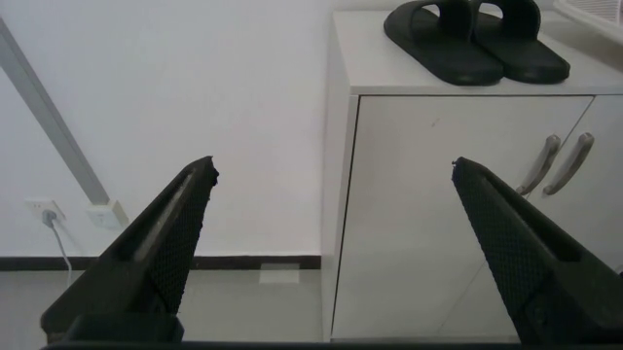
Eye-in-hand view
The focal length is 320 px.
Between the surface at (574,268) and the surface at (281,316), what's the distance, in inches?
About 33.6 inches

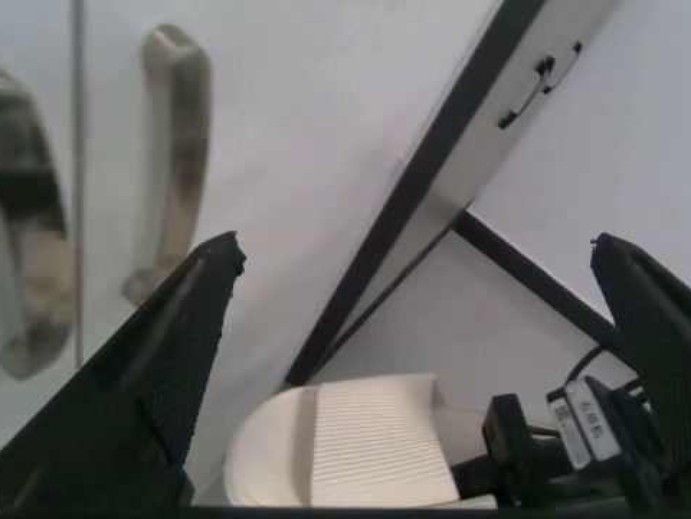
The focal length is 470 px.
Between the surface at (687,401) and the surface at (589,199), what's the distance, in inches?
About 38.2 inches

